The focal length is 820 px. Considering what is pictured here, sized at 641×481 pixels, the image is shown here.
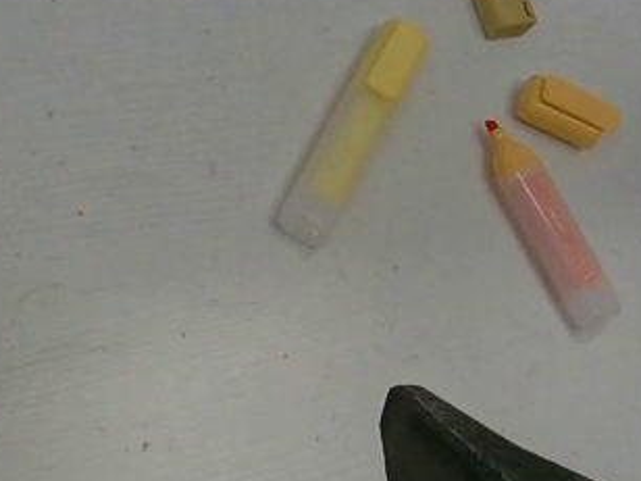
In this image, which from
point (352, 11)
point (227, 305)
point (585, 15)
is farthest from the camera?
point (585, 15)

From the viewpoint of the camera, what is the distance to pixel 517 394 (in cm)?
36.4

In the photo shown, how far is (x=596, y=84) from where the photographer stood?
0.440 metres

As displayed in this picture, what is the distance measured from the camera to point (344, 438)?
32.7 cm

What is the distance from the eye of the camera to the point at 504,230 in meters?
0.389

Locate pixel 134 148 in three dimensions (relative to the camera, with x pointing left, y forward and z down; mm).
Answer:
(76, 332, -38)

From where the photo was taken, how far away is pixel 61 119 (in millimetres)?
324

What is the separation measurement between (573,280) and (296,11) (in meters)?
0.173

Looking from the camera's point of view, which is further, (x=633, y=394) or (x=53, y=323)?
(x=633, y=394)

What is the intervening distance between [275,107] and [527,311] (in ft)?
0.470

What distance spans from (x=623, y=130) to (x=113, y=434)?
294 mm

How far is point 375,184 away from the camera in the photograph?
14.60 inches

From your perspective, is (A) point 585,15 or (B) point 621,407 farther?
(A) point 585,15

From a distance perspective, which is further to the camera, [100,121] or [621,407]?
[621,407]

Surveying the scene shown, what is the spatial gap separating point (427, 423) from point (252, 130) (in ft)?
0.810

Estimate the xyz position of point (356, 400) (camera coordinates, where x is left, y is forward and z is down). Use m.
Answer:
(-0.014, 0.334, 0.065)

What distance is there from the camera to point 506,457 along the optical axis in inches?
4.27

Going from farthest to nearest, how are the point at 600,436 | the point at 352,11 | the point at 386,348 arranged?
1. the point at 352,11
2. the point at 600,436
3. the point at 386,348

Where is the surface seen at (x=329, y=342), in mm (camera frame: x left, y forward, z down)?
(-3, 338, 42)

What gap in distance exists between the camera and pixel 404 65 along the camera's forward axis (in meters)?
0.378

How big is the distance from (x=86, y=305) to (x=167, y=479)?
0.073m

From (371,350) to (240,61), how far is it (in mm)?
138

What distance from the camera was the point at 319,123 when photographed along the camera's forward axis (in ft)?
1.214
